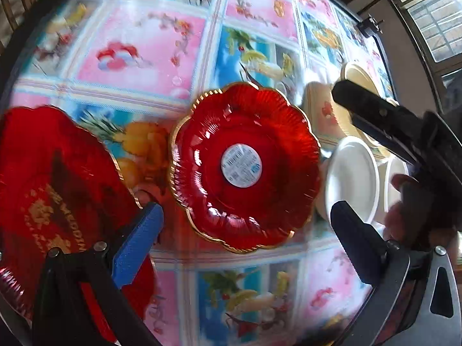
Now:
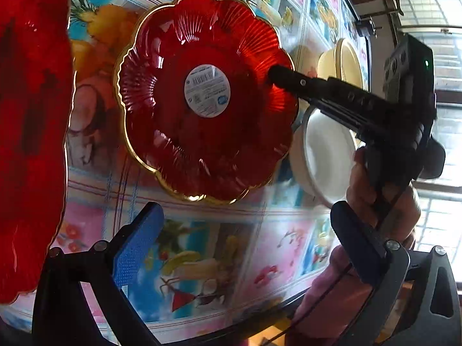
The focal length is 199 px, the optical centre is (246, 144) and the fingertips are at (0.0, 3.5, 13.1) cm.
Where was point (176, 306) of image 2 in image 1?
[241, 334]
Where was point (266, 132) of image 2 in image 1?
[297, 181]
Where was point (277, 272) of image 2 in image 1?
[332, 292]
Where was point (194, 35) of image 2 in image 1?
[215, 126]
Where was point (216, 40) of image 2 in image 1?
[234, 123]
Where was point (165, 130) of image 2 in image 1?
[217, 207]
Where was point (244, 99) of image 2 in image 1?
[273, 161]
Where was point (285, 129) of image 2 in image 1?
[312, 175]
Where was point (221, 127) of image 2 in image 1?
[260, 189]
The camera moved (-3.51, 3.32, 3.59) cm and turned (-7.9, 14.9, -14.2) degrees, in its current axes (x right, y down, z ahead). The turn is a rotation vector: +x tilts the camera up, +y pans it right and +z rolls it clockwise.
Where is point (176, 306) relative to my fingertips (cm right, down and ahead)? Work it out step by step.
In image 1: (241, 334)
Lens distortion: too large to triangulate
Depth ≈ 15.5 cm
Right of the camera ≈ -7.7 cm
Down from the camera ≈ 18.0 cm
From the fingertips = (right, down, depth) − fingertips = (-7.7, 18.0, 15.5) − (0.0, 3.5, 13.1) = (-7.7, 14.5, 2.4) cm
Would the fingertips close on that exact spot? no
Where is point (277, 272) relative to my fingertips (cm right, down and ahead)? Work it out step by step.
In image 1: (332, 292)
Lens distortion: too large to triangulate
Depth ≈ 27.7 cm
Right of the camera ≈ 5.1 cm
Down from the camera ≈ 21.1 cm
From the fingertips = (right, down, depth) − fingertips = (5.1, 21.1, 27.7) − (0.0, 3.5, 13.1) = (5.1, 17.6, 14.6) cm
Would the fingertips close on that exact spot? no
